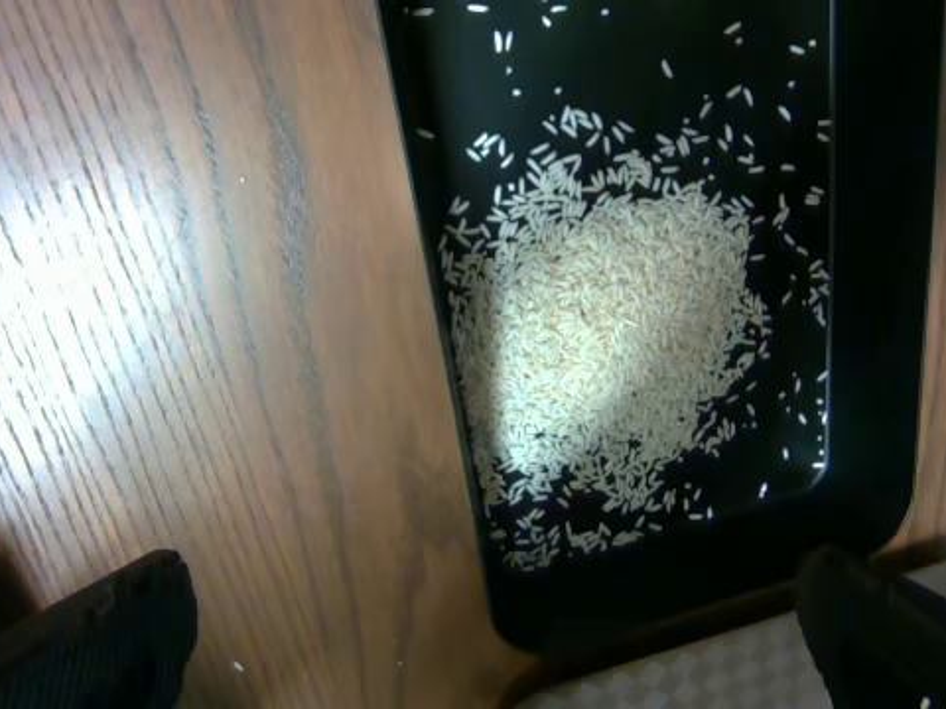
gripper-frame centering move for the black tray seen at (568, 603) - Right by 3.4 cm, then down by 14.9 cm.
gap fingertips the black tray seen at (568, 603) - 20.4 cm.
